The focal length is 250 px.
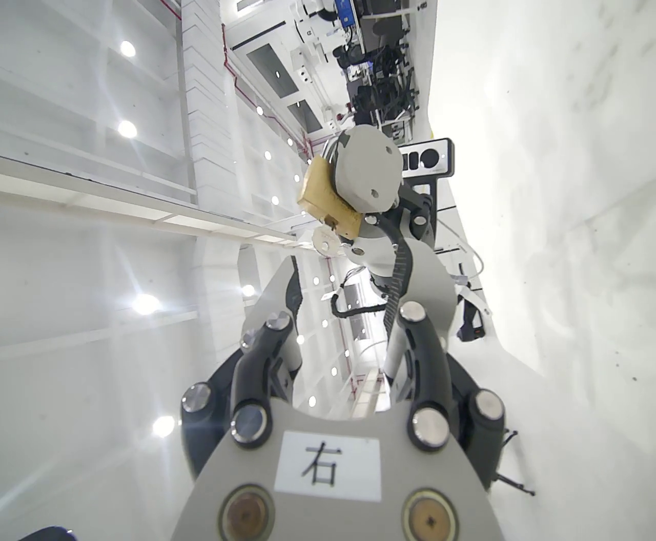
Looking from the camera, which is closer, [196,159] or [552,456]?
[552,456]

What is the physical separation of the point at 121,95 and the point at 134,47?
103.2 centimetres

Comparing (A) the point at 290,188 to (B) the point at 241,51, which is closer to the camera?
(B) the point at 241,51

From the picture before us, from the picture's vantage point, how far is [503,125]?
0.950 feet

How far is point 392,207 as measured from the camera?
169 mm

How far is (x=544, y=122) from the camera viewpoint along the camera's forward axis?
0.217m

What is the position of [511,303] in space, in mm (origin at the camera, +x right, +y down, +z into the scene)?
(312, 78, 424)

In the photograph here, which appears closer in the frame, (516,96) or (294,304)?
(294,304)

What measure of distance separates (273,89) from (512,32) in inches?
277.39

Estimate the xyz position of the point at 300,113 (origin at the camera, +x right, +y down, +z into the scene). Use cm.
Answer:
(-87.6, -389.9, 649.8)

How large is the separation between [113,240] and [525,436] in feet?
18.275

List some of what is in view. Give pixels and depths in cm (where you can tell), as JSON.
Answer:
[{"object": "padlock", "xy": [328, 198], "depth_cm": 14.4}, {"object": "key", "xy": [325, 242]}]

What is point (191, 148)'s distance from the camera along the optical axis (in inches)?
159.31

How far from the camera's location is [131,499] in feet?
8.206

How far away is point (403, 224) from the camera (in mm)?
177

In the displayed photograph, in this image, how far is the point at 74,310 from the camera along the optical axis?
2536 millimetres

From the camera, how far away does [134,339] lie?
297.3 centimetres

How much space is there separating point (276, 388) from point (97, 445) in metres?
4.027
